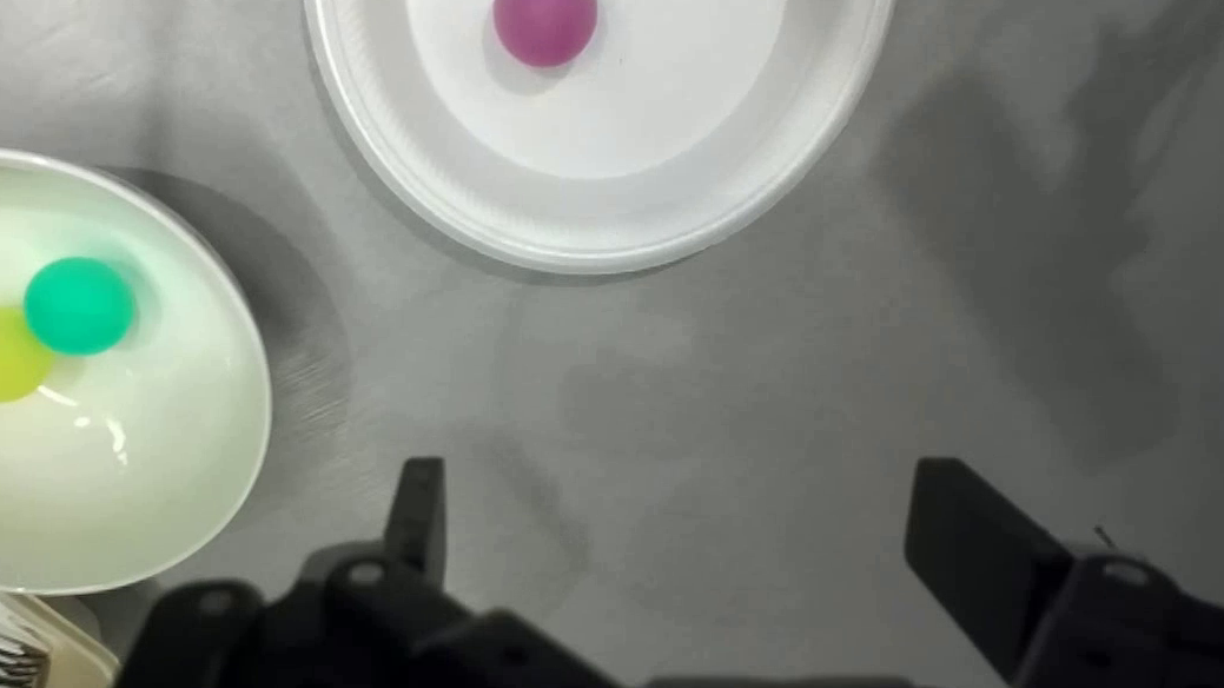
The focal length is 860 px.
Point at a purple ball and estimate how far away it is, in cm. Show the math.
Pixel: (544, 12)
Edge pixels: (493, 12), (597, 12)
Size in pixels = 597 - 493 = 104 px
Physical size: about 3.8 cm
Distance from the camera = focal length * physical size / size in pixels = 860 * 3.8 / 104 = 31.4 cm
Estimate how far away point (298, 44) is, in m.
0.341
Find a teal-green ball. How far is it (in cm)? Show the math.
Pixel: (79, 304)
Edge pixels: (80, 257), (80, 355)
Size in pixels = 355 - 257 = 98 px
Physical size: about 3.8 cm
Distance from the camera = focal length * physical size / size in pixels = 860 * 3.8 / 98 = 33.3 cm
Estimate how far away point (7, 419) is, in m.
0.370
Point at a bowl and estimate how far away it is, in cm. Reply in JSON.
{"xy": [33, 516], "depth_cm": 36.8}
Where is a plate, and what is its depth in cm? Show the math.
Pixel: (599, 227)
Edge pixels: (337, 112), (851, 112)
Size in pixels = 851 - 337 = 514 px
Physical size: about 20.2 cm
Distance from the camera = focal length * physical size / size in pixels = 860 * 20.2 / 514 = 33.8 cm
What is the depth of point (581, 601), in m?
0.468
